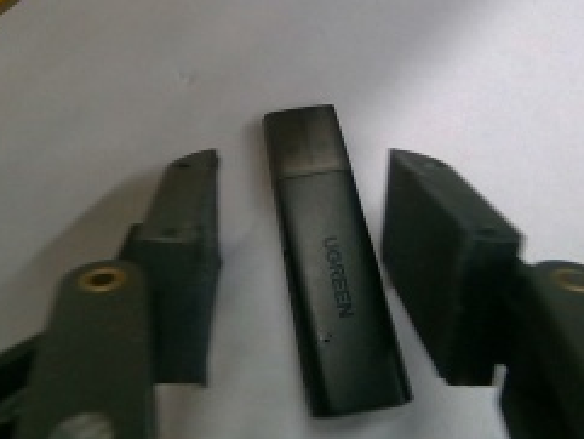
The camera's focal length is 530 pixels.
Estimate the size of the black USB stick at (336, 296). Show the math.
Actual size ≈ 6.1 cm
Edges: (296, 110), (362, 410)
Size in the image = √((362 − 296)² + (410 − 110)²) = 307 px
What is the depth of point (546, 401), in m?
0.062
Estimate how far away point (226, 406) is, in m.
0.099
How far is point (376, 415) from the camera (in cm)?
9.9
